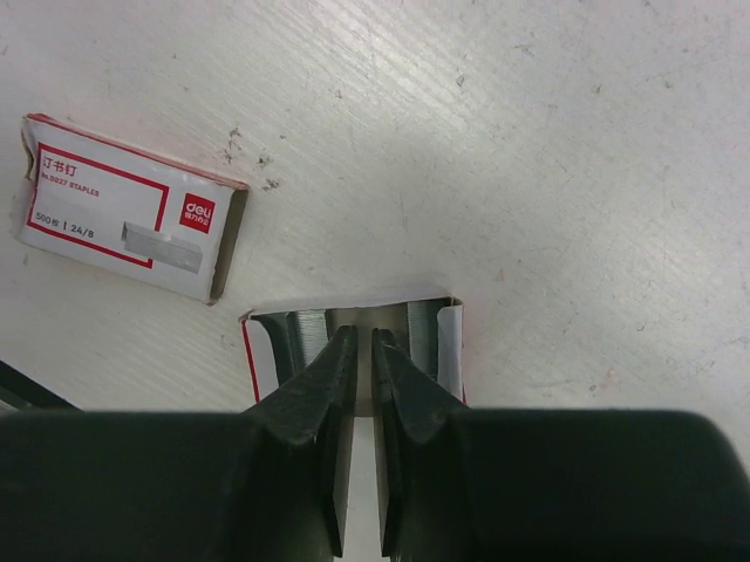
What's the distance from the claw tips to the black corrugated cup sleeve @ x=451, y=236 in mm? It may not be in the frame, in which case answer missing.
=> missing
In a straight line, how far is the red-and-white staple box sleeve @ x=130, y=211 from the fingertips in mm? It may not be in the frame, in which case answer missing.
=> 81
